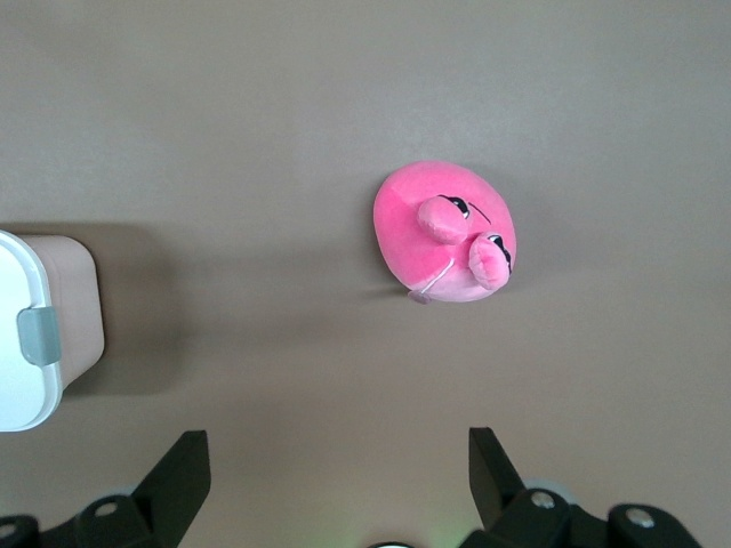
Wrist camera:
**How far away does the toy located at (446,233) sit from the point where this was shot?**
41.2 centimetres

**Let me know the depth of the point at (525,217).**
59.4 centimetres

**Work out how far the point at (221,493) is from the camera's viewpoint.**
68.9 centimetres

